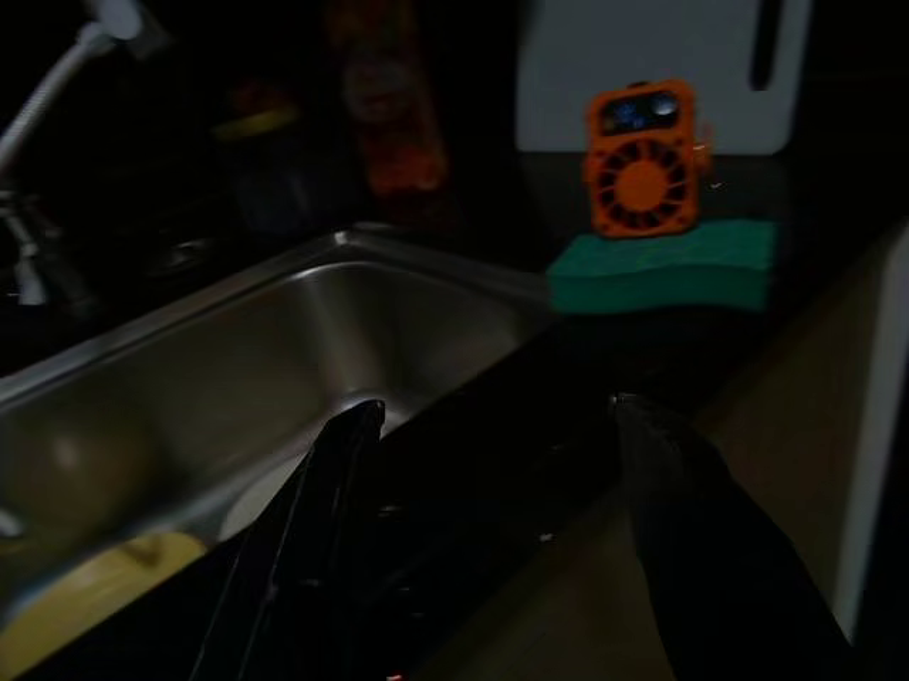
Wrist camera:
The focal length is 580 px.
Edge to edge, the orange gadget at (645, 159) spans 0.068 metres.
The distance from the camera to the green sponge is 0.290 metres.
